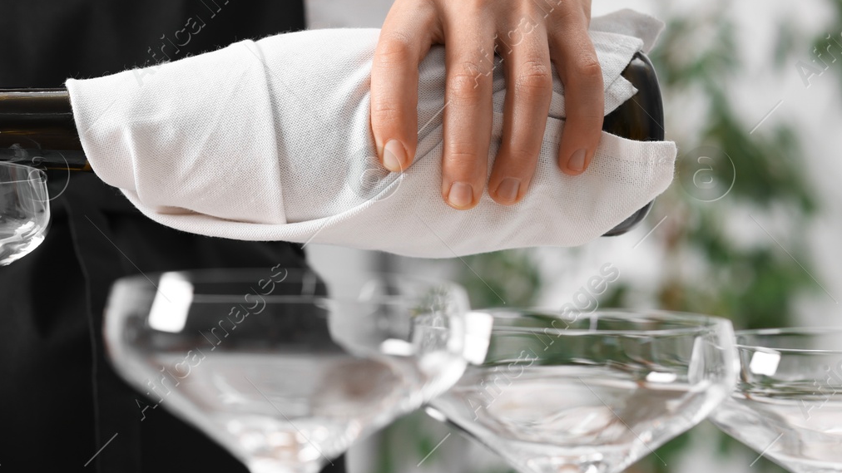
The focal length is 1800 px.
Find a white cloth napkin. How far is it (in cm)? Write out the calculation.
Pixel: (324, 149)
Edge pixels: (79, 132), (671, 169)
Apparent span = sqrt((671 - 79)**2 + (169 - 132)**2) = 593 px
Physical span ~ 21.3 cm
Depth = focal length * physical span / apparent span = 1800 * 21.3 / 593 = 64.7 cm
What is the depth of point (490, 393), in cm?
58.8
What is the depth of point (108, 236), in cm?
90.3
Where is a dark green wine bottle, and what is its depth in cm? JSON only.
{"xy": [61, 147], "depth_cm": 69.2}
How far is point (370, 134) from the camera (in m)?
0.639
